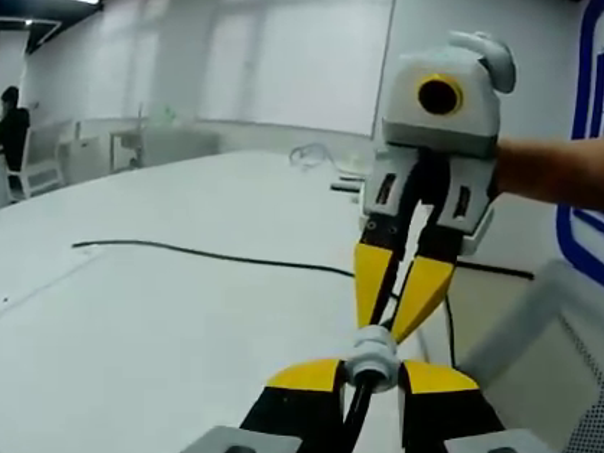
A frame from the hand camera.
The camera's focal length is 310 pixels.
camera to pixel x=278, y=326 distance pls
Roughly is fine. It's about 361 mm away.
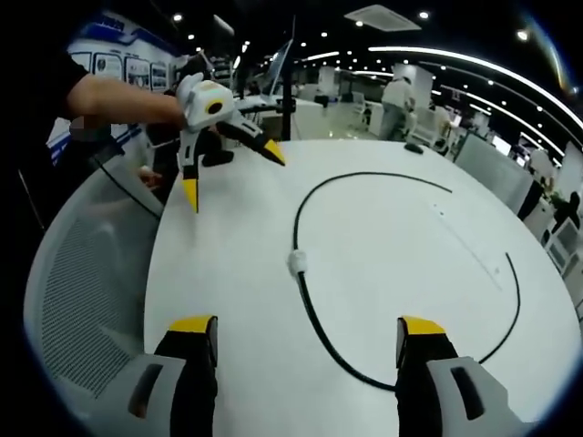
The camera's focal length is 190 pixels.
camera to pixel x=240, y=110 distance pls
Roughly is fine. It's about 560 mm away.
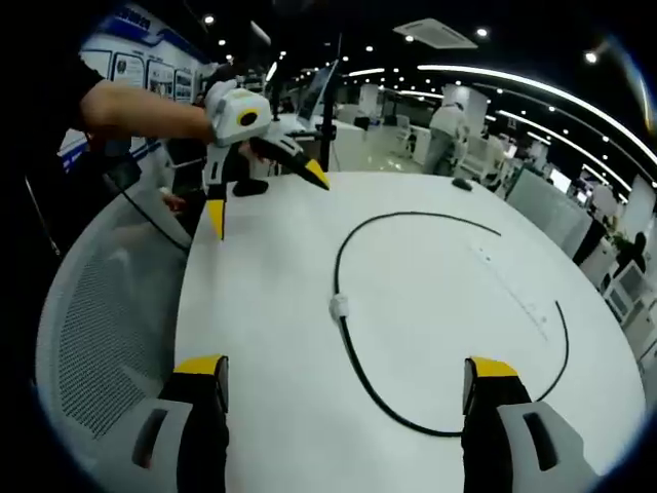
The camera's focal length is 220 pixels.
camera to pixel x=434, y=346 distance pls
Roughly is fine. It's about 245 mm away.
